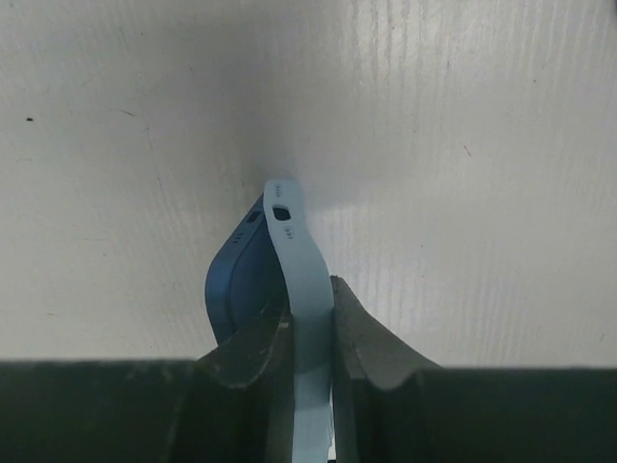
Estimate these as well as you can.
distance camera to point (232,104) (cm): 14.9
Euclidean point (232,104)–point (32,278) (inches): 4.6
